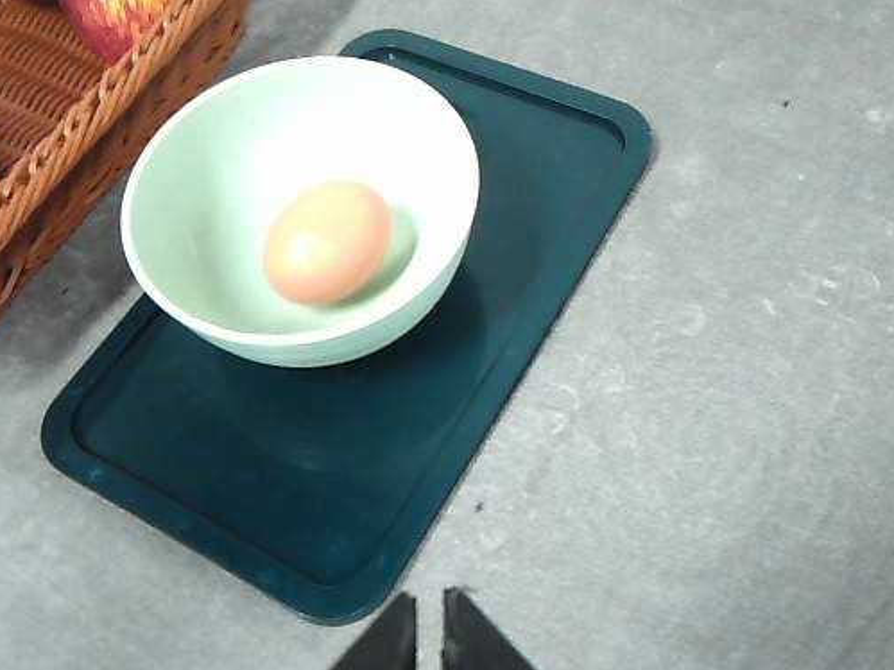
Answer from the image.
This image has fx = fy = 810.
[request] For this image, determine the depth of the bowl at pixel (206, 212). (in centimetres) Round it. Use a full sentence.
[reply] From the viewpoint of this photo, the bowl at pixel (206, 212) is 33cm away.
[request] will need to grip the bowl at pixel (206, 212), how wide is it
(in centimetres) Round it. Use a full sentence.
[reply] Side to side, the width of the bowl at pixel (206, 212) is about 13cm.
[request] Estimate the camera's range to the tray at pixel (378, 446). (in centimetres) Round it. Use a full sentence.
[reply] The photo places the tray at pixel (378, 446) at a depth of 32cm.
[request] How much is the width of the pale brown egg at pixel (326, 240)? (in centimetres) Round it. Use a full sentence.
[reply] The pale brown egg at pixel (326, 240) is roughly 6cm across.
